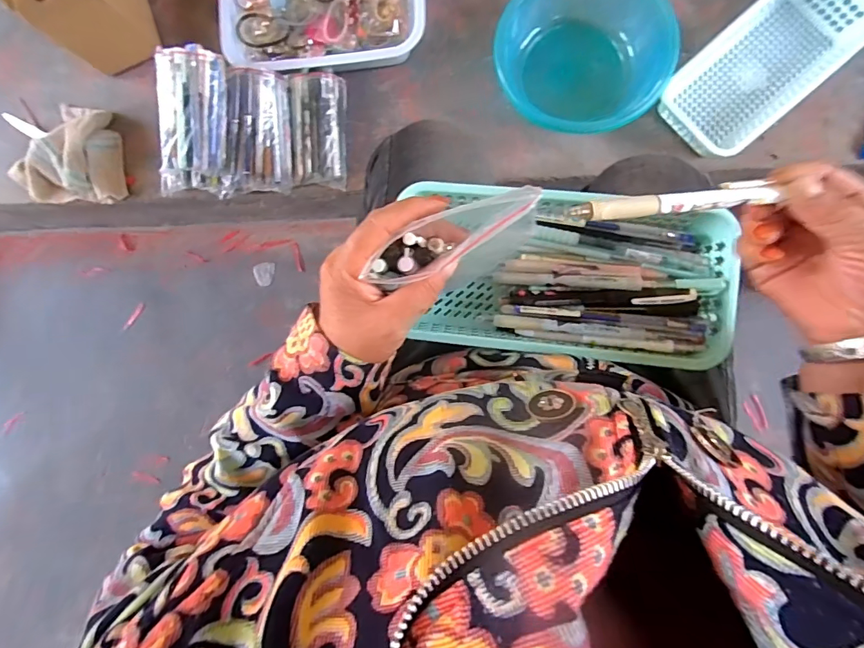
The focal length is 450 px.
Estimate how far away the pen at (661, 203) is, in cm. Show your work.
Opposite edges: (566, 213), (779, 190)
Real span parallel to the image plane ≈ 12.1 cm
Span in pixels = √((779 - 566)² + (213 - 190)²) = 214 px
Distance = focal length × real span / span in pixels = 450 × 12.1 / 214 = 25.4 cm
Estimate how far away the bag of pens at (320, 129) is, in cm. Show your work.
Opposite edges: (319, 71), (319, 185)
Real span parallel to the image plane ≈ 16.8 cm
Span in pixels = 185 - 71 = 114 px
Distance = focal length × real span / span in pixels = 450 × 16.8 / 114 = 66.3 cm
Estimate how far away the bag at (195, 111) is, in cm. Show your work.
Opposite edges: (190, 44), (197, 190)
Real span parallel to the image plane ≈ 19.6 cm
Span in pixels = √((197 - 190)² + (190 - 44)²) = 146 px
Distance = focal length × real span / span in pixels = 450 × 19.6 / 146 = 60.4 cm
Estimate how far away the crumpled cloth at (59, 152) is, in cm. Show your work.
Opposite edges: (7, 171), (126, 171)
Real span parallel to the image plane ≈ 18.5 cm
Span in pixels = 126 - 7 = 119 px
Distance = focal length × real span / span in pixels = 450 × 18.5 / 119 = 70.0 cm
